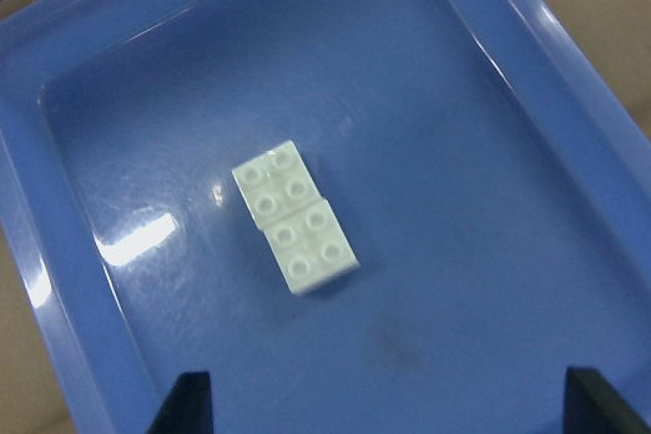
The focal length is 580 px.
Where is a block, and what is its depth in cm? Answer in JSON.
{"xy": [312, 252], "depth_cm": 25.6}
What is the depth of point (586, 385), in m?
0.13
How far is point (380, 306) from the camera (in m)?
0.27
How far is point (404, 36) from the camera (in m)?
0.30
